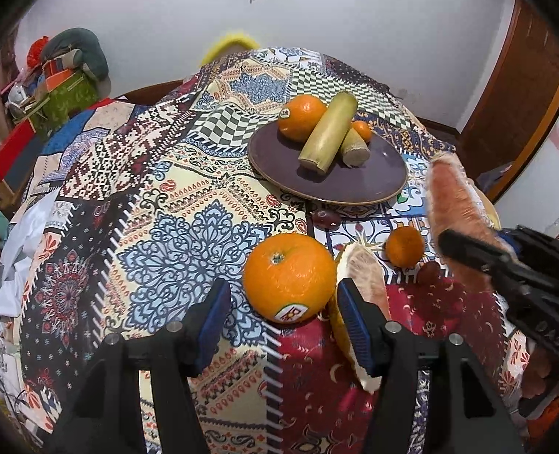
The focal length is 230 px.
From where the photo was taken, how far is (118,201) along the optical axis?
0.194 m

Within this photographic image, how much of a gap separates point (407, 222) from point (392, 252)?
0.056 m

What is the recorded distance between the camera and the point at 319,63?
0.479m

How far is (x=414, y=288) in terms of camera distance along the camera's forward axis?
0.167 m

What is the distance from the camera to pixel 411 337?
65 mm

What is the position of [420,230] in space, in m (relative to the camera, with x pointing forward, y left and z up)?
(0.204, -0.148, -0.004)

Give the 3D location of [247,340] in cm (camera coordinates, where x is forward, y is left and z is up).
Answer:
(13.7, 2.1, -7.6)

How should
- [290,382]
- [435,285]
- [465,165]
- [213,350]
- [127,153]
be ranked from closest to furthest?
1. [213,350]
2. [290,382]
3. [435,285]
4. [127,153]
5. [465,165]

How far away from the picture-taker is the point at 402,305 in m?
0.155

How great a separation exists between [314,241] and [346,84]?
506 mm

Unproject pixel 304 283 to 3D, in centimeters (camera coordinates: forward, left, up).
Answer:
(12.6, -1.4, -3.2)

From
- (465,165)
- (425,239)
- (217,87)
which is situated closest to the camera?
(425,239)

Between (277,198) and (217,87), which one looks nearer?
(277,198)

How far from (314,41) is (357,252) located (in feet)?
4.771

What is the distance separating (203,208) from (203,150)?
8.5 cm

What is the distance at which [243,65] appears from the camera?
39.9cm

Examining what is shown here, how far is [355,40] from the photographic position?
1.009 m

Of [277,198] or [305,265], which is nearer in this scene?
[305,265]

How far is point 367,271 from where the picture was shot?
16.1 cm

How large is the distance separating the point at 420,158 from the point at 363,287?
266 millimetres

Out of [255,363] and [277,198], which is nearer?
[255,363]

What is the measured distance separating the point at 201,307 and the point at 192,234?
106mm

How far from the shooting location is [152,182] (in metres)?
0.190
